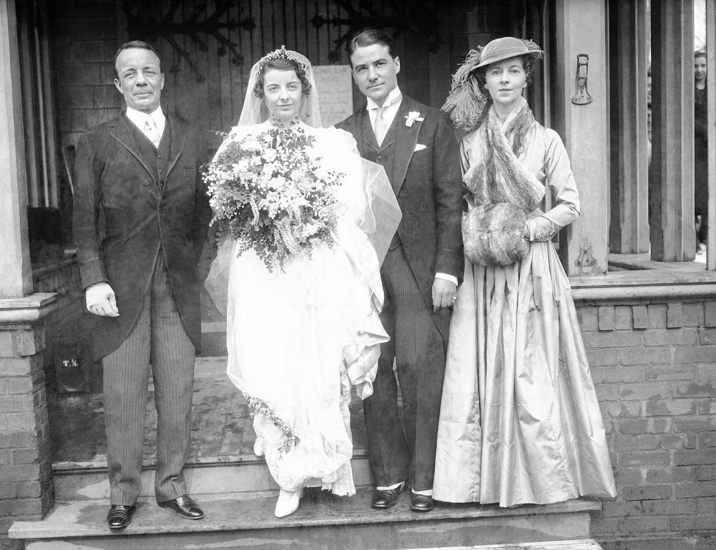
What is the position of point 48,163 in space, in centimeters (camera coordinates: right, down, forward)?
(-234, -84, 548)

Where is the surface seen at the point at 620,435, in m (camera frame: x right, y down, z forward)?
(1.37, 0.84, 3.79)

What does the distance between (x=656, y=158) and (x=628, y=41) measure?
119 cm

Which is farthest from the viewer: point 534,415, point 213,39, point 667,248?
point 213,39

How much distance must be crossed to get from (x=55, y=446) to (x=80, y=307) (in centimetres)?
179

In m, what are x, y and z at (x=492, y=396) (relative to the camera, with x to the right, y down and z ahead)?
(0.62, 0.56, 3.31)

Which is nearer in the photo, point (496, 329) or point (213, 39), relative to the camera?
point (496, 329)

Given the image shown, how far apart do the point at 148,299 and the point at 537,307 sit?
70.2 inches

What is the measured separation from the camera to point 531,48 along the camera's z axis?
10.8 feet

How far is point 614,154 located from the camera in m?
5.14

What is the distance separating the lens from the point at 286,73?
3254mm

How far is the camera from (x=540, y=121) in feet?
18.2

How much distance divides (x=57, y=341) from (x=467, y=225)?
3023mm

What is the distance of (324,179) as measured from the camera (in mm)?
3082

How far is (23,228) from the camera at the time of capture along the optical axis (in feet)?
11.5

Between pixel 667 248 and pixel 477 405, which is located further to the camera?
pixel 667 248

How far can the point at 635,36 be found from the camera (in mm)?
5016

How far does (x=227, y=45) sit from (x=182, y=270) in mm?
2855

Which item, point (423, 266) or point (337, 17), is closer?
point (423, 266)

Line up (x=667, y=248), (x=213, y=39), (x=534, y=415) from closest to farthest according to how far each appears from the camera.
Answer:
(x=534, y=415)
(x=667, y=248)
(x=213, y=39)

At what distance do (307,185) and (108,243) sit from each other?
102 cm

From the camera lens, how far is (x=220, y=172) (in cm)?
305

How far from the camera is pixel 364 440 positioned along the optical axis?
3.88m
